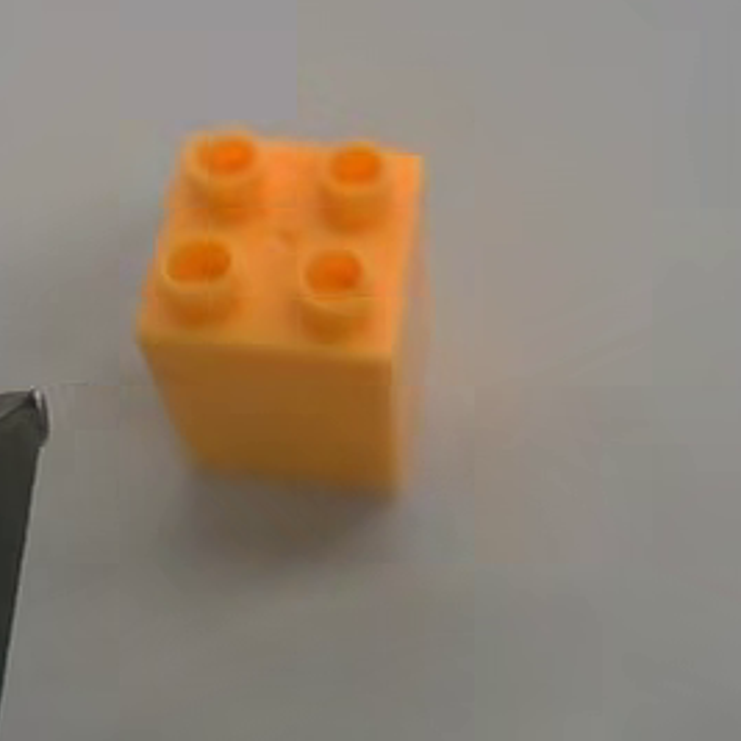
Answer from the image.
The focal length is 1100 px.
Query: How long is the yellow-orange cube located at (281, 306) please? In m, please.
Result: Roughly 0.043 m.
Query: Planning a pinch grasp on the yellow-orange cube located at (281, 306): how wide is it? In m, please.
Result: Roughly 0.029 m.
Query: I'd like the distance from the camera to the yellow-orange cube located at (281, 306). In m, please.
Result: Roughly 0.121 m.
